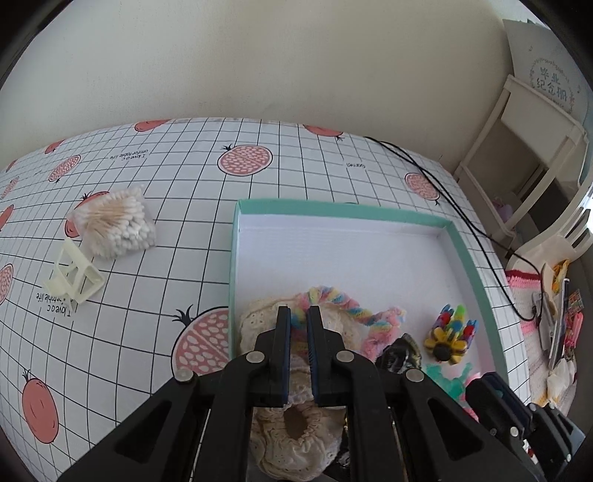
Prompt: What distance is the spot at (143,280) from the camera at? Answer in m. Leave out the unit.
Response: 0.149

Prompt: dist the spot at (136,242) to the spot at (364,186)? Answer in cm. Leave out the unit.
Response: 24.9

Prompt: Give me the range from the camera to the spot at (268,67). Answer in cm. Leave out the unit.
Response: 28.1

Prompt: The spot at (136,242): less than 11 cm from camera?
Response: Nope.

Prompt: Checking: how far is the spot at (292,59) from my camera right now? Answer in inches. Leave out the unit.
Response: 10.6

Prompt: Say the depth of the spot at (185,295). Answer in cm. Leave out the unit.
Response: 15.1

